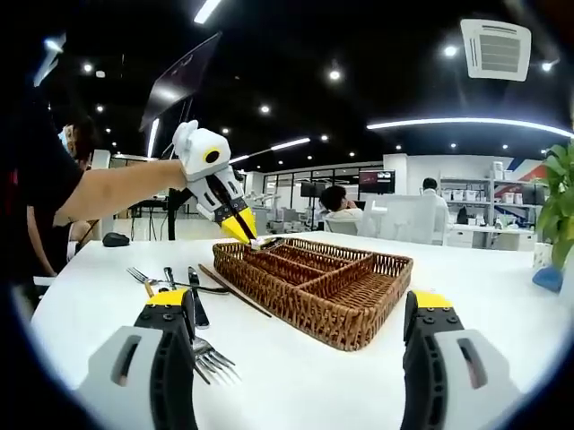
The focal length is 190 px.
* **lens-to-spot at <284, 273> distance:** 32.6 cm
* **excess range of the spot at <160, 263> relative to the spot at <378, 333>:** 11.5 cm
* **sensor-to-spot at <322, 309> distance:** 17.9 cm
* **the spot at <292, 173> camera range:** 508.0 cm
